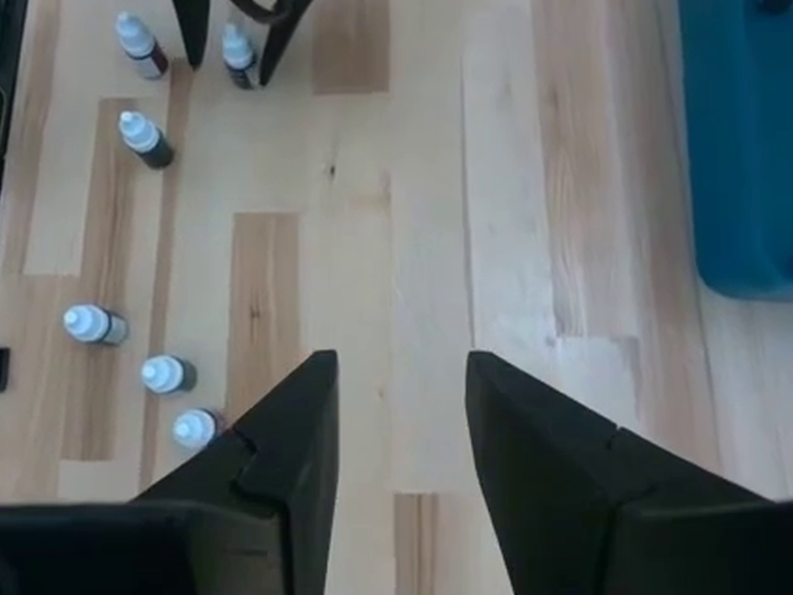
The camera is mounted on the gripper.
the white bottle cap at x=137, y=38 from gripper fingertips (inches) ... 12
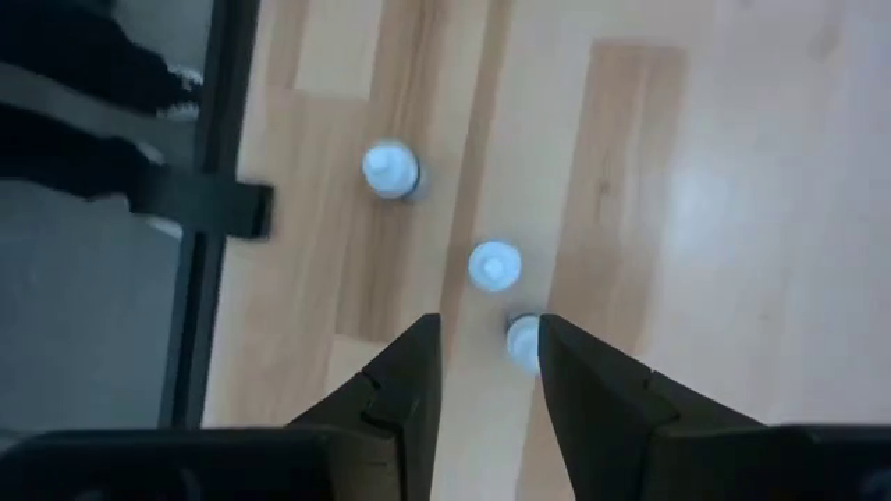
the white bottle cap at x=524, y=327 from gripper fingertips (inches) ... 2
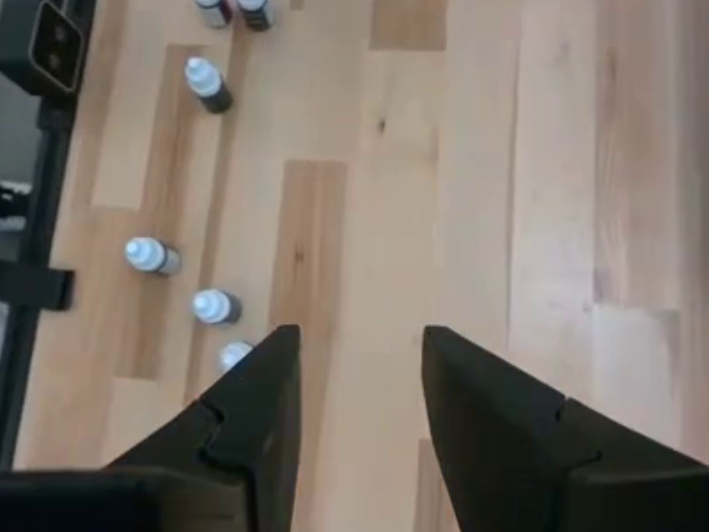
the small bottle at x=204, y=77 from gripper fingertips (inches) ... 10
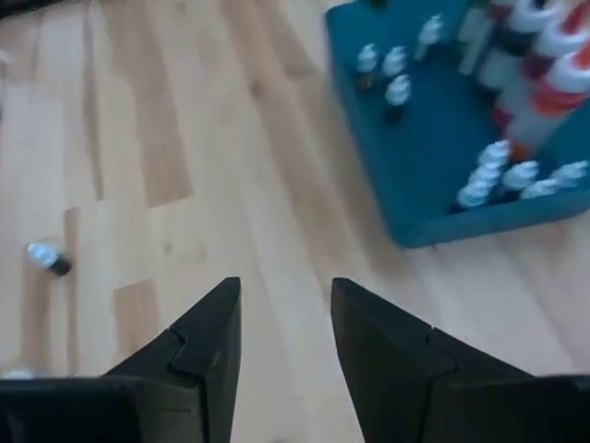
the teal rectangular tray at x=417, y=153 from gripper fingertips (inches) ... 13
